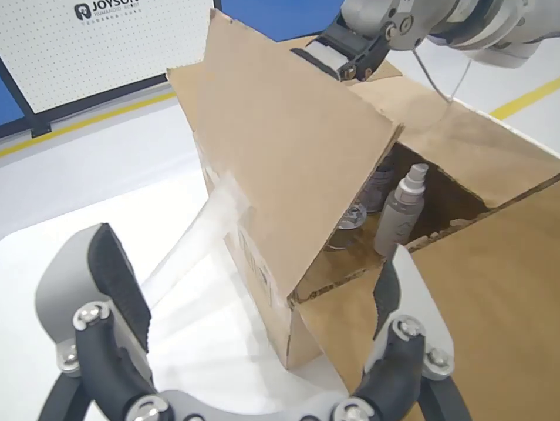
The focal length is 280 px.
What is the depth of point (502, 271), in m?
0.171
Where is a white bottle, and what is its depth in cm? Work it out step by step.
Pixel: (404, 204)
Opposite edges: (385, 201), (418, 216)
Size in the image = √((418 − 385)² + (216 − 201)²) = 36 px
Physical size ≈ 3.8 cm
Depth = focal length × physical size / size in the image = 280 × 3.8 / 36 = 29.6 cm
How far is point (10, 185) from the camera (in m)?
1.656
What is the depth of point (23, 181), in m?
1.674
